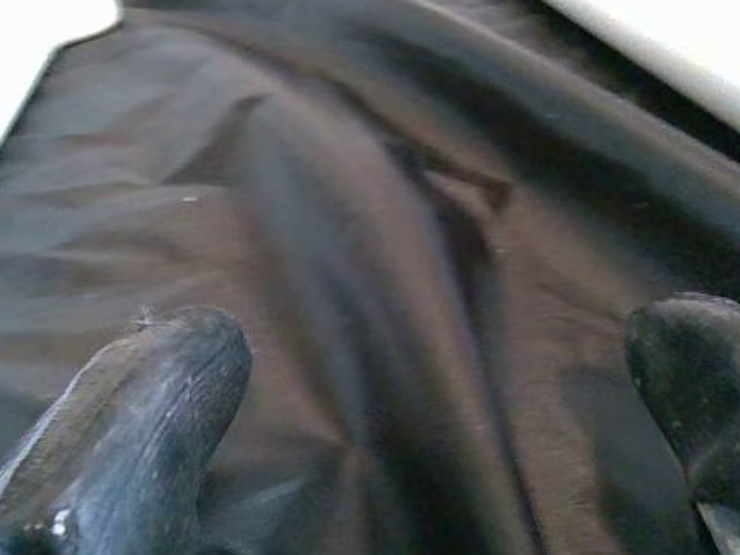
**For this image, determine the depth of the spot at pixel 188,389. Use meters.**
Approximately 0.078 m.

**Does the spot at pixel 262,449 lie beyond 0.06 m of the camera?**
Yes.

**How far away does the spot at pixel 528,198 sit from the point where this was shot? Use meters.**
Approximately 0.163 m.

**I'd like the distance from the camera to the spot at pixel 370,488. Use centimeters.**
Approximately 10.9 cm.

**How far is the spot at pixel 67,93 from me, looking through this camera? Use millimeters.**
Approximately 216 mm.

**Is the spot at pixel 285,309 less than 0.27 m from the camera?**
Yes.

